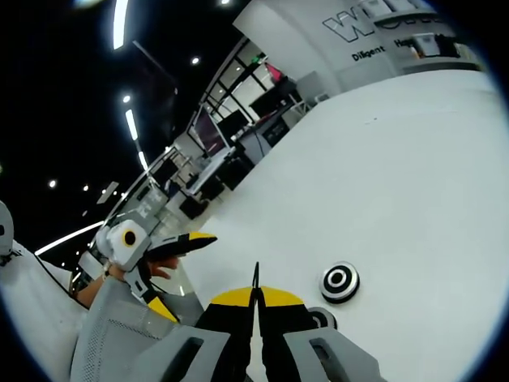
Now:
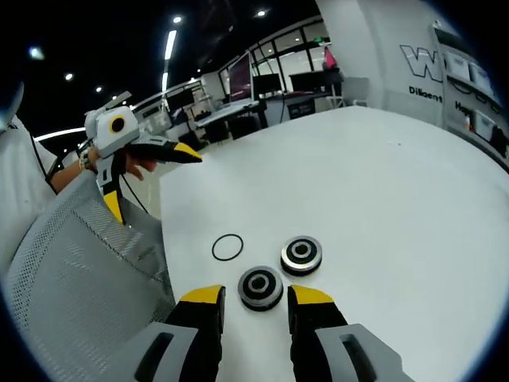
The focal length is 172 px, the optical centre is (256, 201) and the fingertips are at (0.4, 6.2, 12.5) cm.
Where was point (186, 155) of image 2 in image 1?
[201, 240]
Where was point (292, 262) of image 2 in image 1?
[333, 293]
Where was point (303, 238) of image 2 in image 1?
[334, 266]
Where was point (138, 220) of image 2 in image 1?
[182, 307]
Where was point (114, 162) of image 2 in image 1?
[141, 272]
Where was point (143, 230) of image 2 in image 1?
[189, 312]
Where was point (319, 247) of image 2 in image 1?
[352, 267]
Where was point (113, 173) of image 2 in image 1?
[145, 283]
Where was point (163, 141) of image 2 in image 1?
[176, 237]
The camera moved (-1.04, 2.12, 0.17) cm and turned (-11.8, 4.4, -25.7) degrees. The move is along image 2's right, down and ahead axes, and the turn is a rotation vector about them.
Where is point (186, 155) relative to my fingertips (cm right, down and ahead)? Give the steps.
Same point in image 1: (201, 240)
Lens distortion: too large to triangulate
Depth by eye ≈ 23.1 cm
Right of the camera ≈ -10.4 cm
Down from the camera ≈ -6.8 cm
Offset = (right, down, depth) − fingertips = (-10.4, -6.8, 23.1) − (0.4, 6.2, 12.5) = (-10.8, -13.0, 10.6) cm
Between the fingers? no
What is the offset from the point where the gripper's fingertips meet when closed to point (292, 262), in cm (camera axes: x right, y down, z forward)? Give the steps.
Same point in image 1: (333, 293)
Lens distortion: too large to triangulate
Depth by eye ≈ 15.6 cm
Right of the camera ≈ 3.4 cm
Down from the camera ≈ 5.8 cm
Offset = (right, down, depth) − fingertips = (3.4, 5.8, 15.6) − (0.4, 6.2, 12.5) = (3.0, -0.4, 3.1) cm
Between the fingers? no
